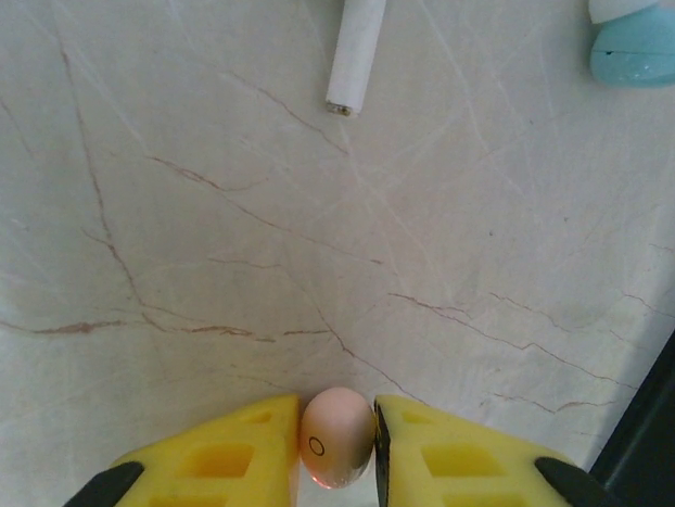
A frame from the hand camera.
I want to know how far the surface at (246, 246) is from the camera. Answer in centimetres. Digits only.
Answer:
7.5
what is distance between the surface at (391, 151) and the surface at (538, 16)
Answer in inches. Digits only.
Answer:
1.5
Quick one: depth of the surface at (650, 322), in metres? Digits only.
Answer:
0.137
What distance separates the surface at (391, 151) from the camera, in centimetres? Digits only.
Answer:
8.0
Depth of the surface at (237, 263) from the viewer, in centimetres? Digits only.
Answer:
7.6
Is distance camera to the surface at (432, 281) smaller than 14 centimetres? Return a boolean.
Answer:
true
